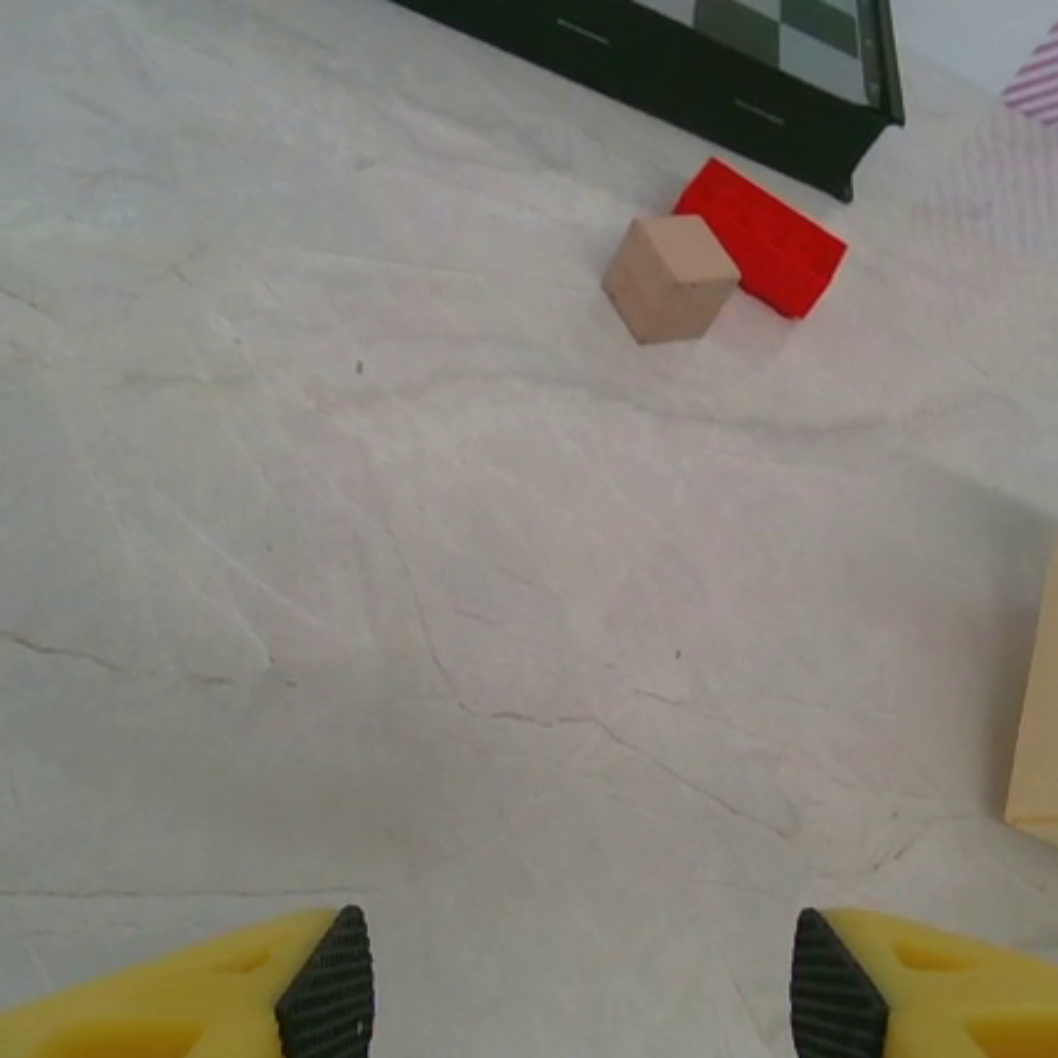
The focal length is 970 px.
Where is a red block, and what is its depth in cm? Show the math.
Location: (787, 257)
Endpoints: (683, 193), (825, 286)
Size in the image = √((825 − 683)² + (286 − 193)²) = 170 px
Actual size ≈ 6.3 cm
Distance = focal length × actual size ÷ size in the image = 970 × 6.3 ÷ 170 = 35.9 cm
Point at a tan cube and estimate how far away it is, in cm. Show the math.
Location: (672, 277)
Endpoints: (632, 225), (704, 328)
Size in the image = √((704 − 632)² + (328 − 225)²) = 126 px
Actual size ≈ 4.3 cm
Distance = focal length × actual size ÷ size in the image = 970 × 4.3 ÷ 126 = 33.1 cm
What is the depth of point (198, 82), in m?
0.324
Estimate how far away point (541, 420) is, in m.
0.301
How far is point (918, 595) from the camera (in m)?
0.321
